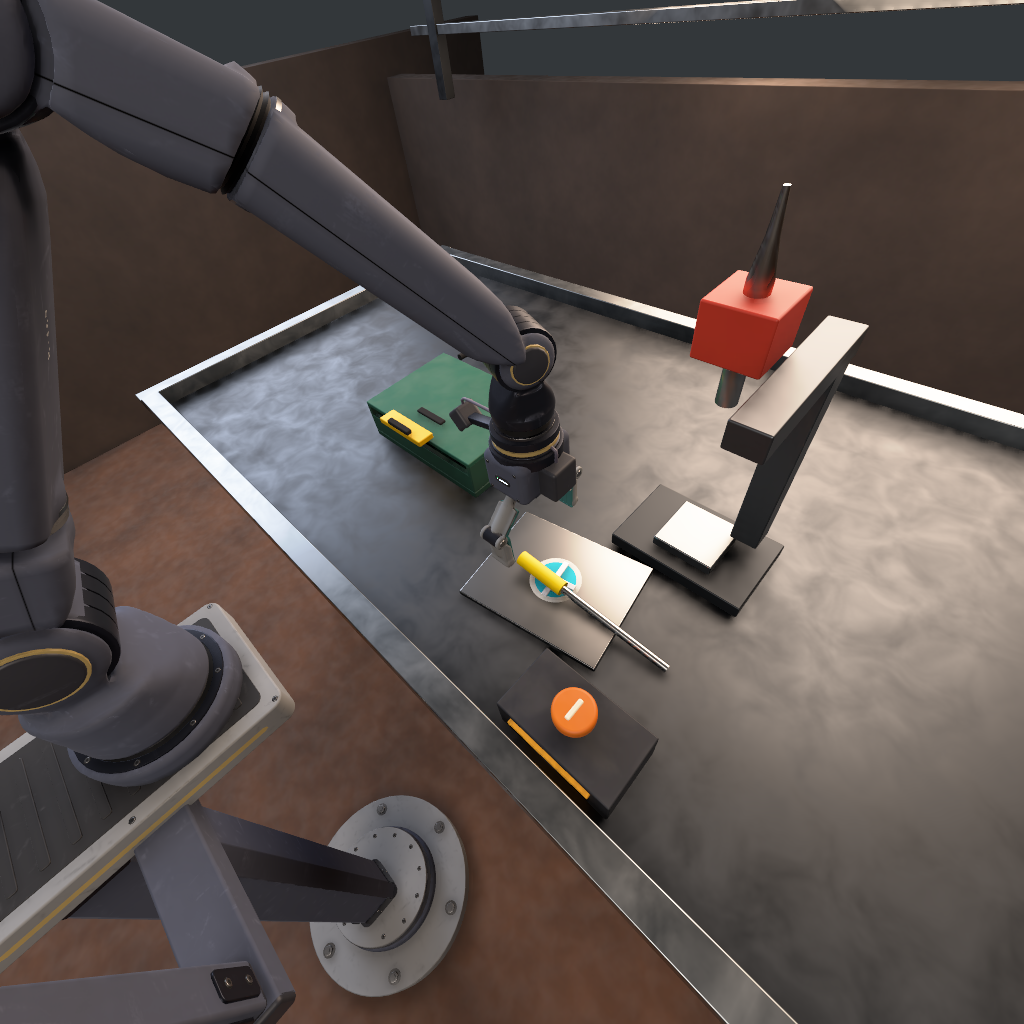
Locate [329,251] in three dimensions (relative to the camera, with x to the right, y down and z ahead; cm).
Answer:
(-9.5, -13.5, 24.9)

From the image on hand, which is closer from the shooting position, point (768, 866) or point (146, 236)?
point (768, 866)

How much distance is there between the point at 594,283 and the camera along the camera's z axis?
2.382 metres

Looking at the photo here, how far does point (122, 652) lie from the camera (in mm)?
356

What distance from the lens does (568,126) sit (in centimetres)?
199.7

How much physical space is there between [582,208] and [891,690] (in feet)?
7.532

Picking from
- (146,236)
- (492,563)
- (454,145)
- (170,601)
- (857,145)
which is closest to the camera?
(492,563)

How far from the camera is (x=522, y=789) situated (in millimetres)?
450

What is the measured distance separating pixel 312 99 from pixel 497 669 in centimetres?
295.1

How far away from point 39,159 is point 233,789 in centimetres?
235.9

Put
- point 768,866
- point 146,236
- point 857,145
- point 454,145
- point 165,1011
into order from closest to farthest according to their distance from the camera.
point 165,1011
point 768,866
point 857,145
point 146,236
point 454,145

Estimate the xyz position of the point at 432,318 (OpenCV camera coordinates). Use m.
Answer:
(-0.049, -0.119, 0.296)

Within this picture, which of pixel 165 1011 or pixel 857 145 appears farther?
pixel 857 145

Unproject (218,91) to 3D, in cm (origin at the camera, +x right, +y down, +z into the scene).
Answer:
(-11.8, -16.9, 19.3)

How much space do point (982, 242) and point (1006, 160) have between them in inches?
7.77

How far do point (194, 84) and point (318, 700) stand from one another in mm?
1522

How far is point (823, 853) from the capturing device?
0.423 metres

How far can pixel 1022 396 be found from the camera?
151.6 centimetres

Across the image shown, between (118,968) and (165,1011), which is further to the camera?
(118,968)

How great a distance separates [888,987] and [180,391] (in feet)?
4.410

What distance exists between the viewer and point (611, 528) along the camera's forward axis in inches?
26.80

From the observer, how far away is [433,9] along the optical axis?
1.863 m

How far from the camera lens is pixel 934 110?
1.286 metres
